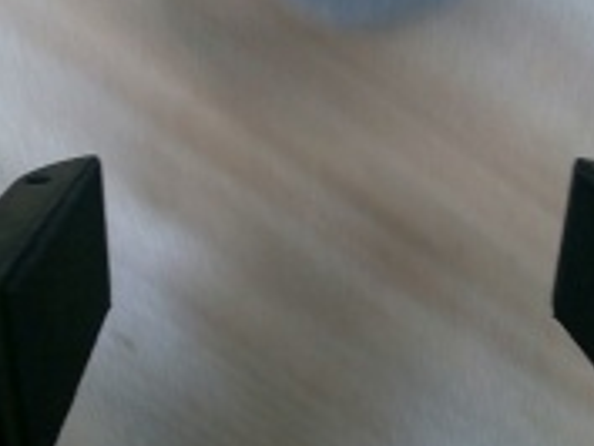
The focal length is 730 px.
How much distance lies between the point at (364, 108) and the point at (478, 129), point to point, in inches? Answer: Going straight from the point at (364, 108) to the point at (478, 129) covers 0.8 inches.
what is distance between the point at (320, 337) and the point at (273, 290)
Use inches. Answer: In the real scene, the point at (320, 337) and the point at (273, 290) are separated by 0.5 inches, point to point.
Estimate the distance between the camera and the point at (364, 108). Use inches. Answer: In this image, the depth of the point at (364, 108) is roughly 5.2 inches.
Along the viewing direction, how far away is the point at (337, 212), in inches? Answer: From where the picture was taken, the point at (337, 212) is about 5.4 inches away.
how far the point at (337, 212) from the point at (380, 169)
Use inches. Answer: Measured point to point, the point at (337, 212) and the point at (380, 169) are 0.4 inches apart.
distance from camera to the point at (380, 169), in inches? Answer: The point at (380, 169) sits 5.3 inches from the camera.
